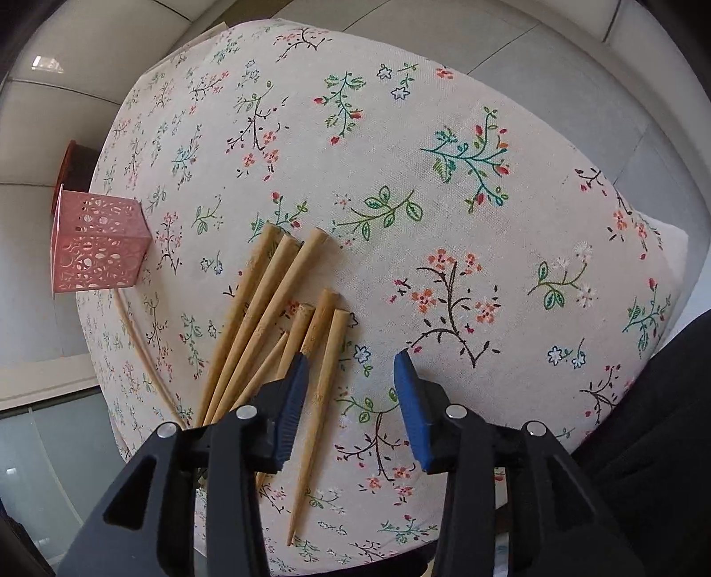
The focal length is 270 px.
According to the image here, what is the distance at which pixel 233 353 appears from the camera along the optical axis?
0.538ft

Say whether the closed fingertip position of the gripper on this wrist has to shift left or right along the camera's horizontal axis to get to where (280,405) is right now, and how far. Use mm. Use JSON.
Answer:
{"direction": "left", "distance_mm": 25}

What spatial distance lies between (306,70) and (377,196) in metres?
0.112

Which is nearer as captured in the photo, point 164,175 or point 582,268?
point 582,268

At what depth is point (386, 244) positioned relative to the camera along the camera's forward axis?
12.9 cm

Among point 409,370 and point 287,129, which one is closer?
point 409,370

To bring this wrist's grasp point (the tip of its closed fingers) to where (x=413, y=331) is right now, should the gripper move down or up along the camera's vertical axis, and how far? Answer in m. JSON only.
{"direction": "up", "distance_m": 0.018}

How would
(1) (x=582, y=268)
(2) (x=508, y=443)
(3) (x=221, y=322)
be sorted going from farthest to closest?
1. (3) (x=221, y=322)
2. (1) (x=582, y=268)
3. (2) (x=508, y=443)

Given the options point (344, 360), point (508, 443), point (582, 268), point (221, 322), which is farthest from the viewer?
point (221, 322)

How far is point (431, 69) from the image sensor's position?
0.360 ft

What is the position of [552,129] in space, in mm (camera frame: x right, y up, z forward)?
(103, 84, 92)

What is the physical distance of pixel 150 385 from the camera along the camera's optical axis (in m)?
0.227

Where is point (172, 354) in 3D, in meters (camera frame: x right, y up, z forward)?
(-0.158, -0.054, 0.201)

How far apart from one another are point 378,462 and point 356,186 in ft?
0.503

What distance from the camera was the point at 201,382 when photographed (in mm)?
189

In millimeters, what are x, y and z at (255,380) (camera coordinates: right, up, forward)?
(-60, -55, 161)

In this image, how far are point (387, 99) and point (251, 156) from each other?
0.093 meters

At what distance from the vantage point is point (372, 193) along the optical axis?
12.9 centimetres

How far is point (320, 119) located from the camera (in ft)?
0.446

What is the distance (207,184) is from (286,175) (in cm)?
7.4

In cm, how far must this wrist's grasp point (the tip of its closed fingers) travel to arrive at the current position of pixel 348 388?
1.9

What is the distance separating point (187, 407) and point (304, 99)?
0.864 feet

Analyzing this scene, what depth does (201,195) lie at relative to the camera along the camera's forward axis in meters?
0.174

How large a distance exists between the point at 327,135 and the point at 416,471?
0.197 meters

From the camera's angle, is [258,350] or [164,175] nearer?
[258,350]

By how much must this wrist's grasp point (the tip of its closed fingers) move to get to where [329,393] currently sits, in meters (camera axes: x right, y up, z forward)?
(-0.013, -0.018, 0.015)

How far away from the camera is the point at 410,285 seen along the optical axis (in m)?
0.126
